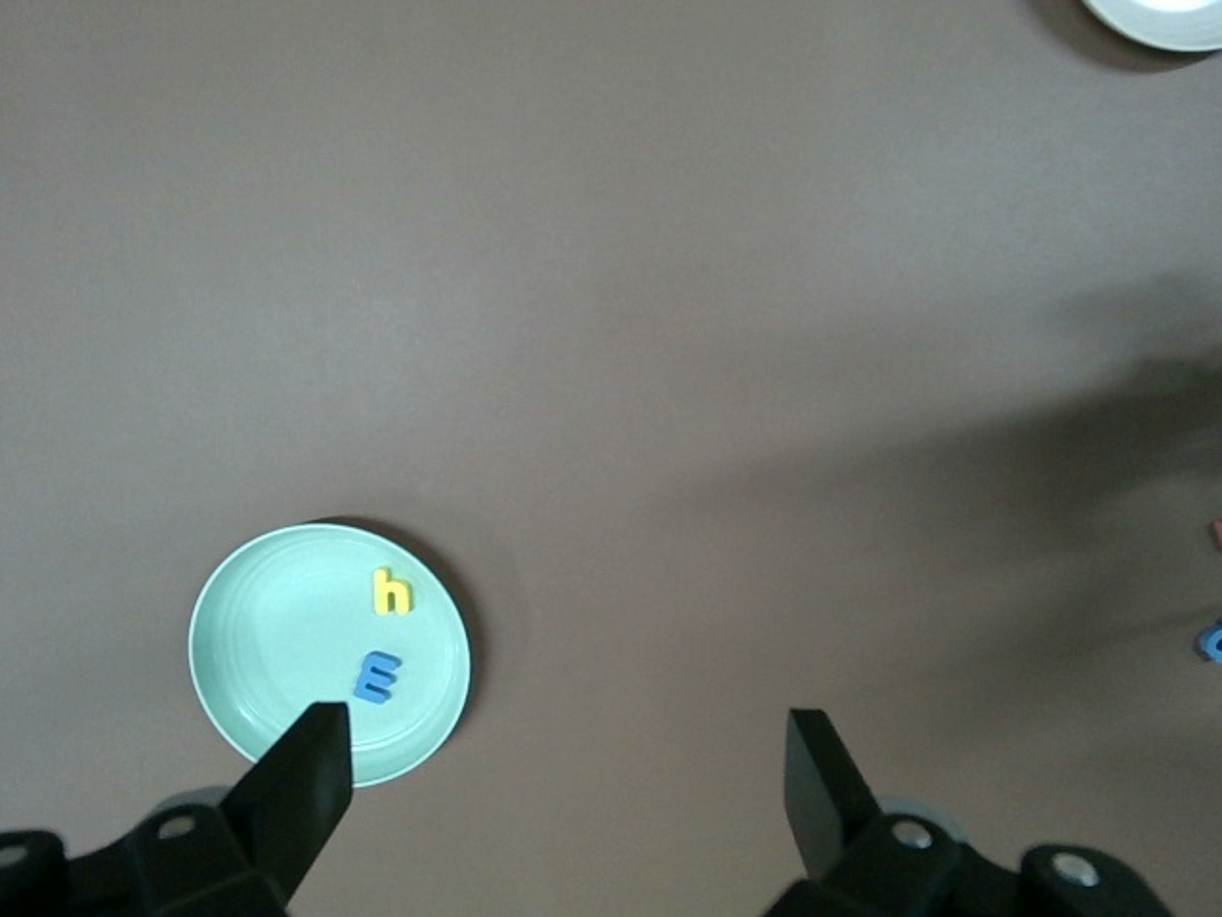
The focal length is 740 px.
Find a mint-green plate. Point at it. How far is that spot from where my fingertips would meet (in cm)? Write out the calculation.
Where the fingertips would meet: pixel (570, 746), depth ~ 16.4 cm
Mint-green plate: pixel (287, 625), depth ~ 53.8 cm
Ahead = object depth - fingertip depth = 53.8 - 16.4 = 37.4 cm
Right of the fingertips ~ -23.0 cm
Down from the fingertips ~ 5.4 cm
Straight-line distance = sqrt(ahead**2 + right**2 + down**2) = sqrt(37.4**2 + (-23.0)**2 + 5.4**2) = 44.2 cm
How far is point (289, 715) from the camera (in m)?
0.55
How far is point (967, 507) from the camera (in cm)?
52.9
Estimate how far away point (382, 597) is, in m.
0.53
